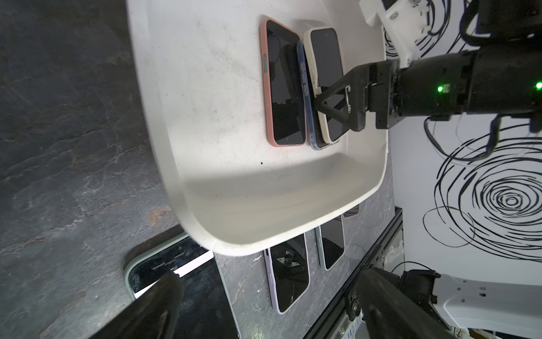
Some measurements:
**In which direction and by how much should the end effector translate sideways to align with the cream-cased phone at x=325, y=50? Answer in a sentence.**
The horizontal offset in the image from the tool tip to the cream-cased phone at x=325, y=50 is 3.3 in to the right.

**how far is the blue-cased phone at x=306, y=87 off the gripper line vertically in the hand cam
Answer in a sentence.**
In the end effector's frame, the blue-cased phone at x=306, y=87's up/down displacement from the approach line is 2.6 in up.

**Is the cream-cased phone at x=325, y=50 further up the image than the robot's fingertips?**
Yes.

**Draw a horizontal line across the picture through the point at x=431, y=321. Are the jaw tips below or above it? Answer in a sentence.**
In the picture, the jaw tips are above the point at x=431, y=321.

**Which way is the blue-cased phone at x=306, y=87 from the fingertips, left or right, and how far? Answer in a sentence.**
The sideways correction needed to align the end effector with the blue-cased phone at x=306, y=87 is 2.1 in to the right.

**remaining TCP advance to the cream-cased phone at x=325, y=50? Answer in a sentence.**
The approach-axis offset between the TCP and the cream-cased phone at x=325, y=50 is 10.4 in.

